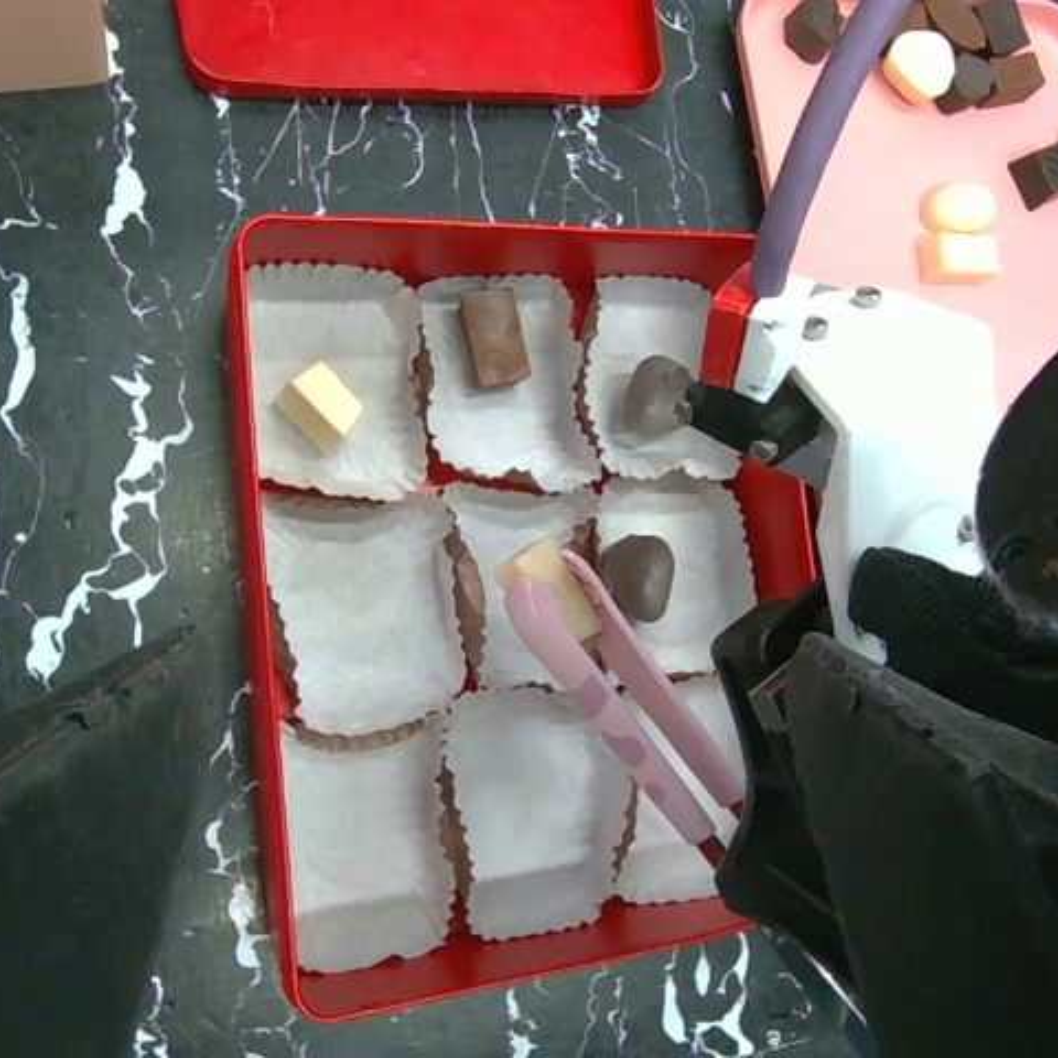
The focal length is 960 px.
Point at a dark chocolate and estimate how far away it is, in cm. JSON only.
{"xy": [488, 307], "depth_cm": 36.2}
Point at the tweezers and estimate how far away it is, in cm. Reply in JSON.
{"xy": [587, 682], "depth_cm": 29.4}
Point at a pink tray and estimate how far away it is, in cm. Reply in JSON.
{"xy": [911, 148], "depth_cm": 46.2}
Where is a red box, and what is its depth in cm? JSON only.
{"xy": [424, 252], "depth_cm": 34.0}
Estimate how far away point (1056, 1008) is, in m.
0.076
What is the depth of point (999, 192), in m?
0.477
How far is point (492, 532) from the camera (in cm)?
35.8
